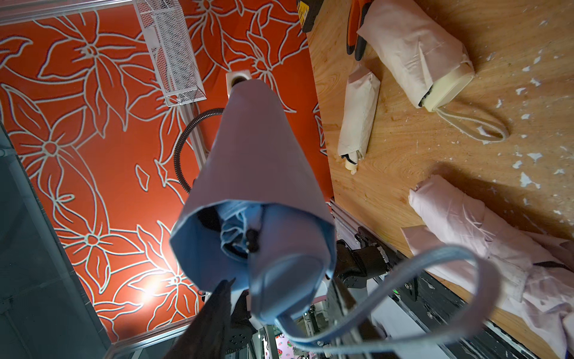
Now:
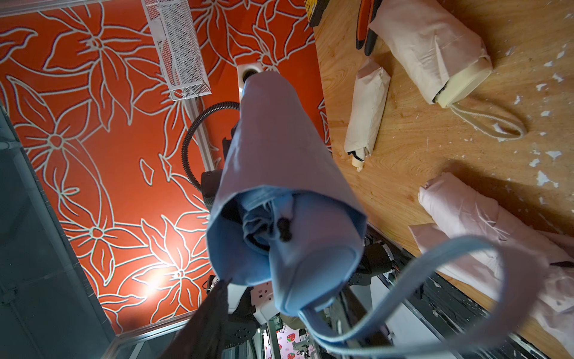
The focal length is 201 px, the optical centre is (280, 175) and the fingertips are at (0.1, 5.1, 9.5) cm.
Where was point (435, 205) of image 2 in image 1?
[424, 207]
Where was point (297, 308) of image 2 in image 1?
[273, 316]
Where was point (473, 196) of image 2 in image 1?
[461, 197]
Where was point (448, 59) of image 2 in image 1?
[431, 64]
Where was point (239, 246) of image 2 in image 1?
[219, 255]
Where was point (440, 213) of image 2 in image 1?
[429, 215]
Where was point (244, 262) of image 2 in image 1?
[224, 270]
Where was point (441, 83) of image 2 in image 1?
[426, 87]
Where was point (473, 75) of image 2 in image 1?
[455, 80]
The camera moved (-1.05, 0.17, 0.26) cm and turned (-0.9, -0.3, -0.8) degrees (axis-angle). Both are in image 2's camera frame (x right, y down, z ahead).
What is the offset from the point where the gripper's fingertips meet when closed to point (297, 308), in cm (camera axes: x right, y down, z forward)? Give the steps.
Match in image 1: (273, 316)
Lens distortion: small
With the camera's turn undone = (273, 316) rotated by (0.9, 0.3, 0.8) degrees = (272, 311)
Shift in x = 272 − 297 = -25 px
Pixels from centre = 272 − 280 = -8 px
Depth = (focal length × move right − pixels from centre × move ahead) ÷ shift = (201 × (-1.05) − (-8) × 0.26) ÷ (-25) = (-211.05 − (-2.08)) ÷ (-25) = -208.97 ÷ (-25) = 8.4 cm
Right of the camera ≈ 0.7 cm
Down from the camera ≈ 5.2 cm
Offset = (right, down, depth) − fingertips = (0.7, 5.2, 8.4) − (0.1, 5.1, 9.5) = (0.6, 0.1, -1.1) cm
Between the fingers? yes
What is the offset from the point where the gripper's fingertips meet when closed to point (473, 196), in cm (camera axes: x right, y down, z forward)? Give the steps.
Match in image 1: (461, 197)
Lens distortion: small
With the camera's turn undone = (461, 197) rotated by (0.9, 0.3, 0.8) degrees = (462, 196)
Shift in x = 462 − 473 = -11 px
Pixels from centre = 462 − 280 = 182 px
Depth = (focal length × move right − pixels from centre × move ahead) ÷ shift = (201 × (-1.05) − 182 × 0.26) ÷ (-11) = (-211.05 − 47.32) ÷ (-11) = -258.37 ÷ (-11) = 23.5 cm
Right of the camera ≈ 22.6 cm
Down from the camera ≈ 2.3 cm
Offset = (right, down, depth) − fingertips = (22.6, 2.3, 23.5) − (0.1, 5.1, 9.5) = (22.5, -2.8, 14.0) cm
Between the fingers? no
